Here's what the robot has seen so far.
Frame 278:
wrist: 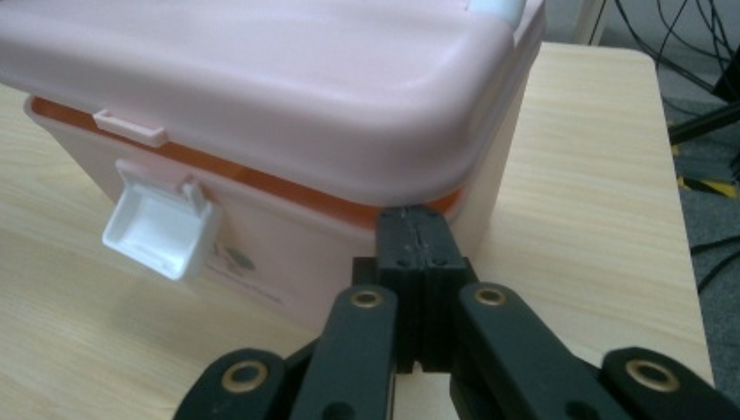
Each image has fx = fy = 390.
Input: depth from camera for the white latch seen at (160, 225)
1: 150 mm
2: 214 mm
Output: 1
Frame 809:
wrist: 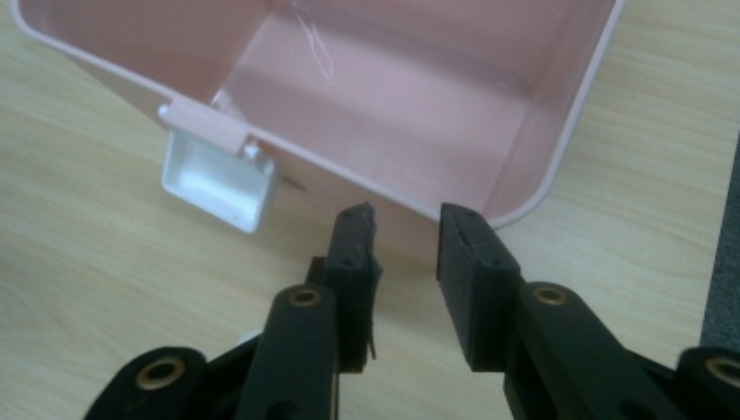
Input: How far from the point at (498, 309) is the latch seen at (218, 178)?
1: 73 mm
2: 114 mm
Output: 2
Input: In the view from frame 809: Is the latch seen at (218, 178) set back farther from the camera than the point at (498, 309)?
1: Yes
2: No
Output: 1
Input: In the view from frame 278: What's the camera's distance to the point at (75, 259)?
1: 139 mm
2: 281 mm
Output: 2
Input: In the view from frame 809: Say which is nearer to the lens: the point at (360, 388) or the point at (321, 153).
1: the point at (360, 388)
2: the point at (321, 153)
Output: 1
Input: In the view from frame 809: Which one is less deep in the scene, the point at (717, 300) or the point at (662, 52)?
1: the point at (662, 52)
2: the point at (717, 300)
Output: 1
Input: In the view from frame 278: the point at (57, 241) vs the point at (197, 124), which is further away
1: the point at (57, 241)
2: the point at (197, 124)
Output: 1
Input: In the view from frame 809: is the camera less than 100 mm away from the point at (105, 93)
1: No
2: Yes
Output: 1
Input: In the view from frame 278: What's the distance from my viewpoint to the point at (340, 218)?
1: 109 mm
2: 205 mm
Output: 1
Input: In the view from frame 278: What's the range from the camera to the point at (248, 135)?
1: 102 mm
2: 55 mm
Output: 1
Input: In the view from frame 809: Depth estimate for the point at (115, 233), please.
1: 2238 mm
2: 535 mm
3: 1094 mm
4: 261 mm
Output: 4
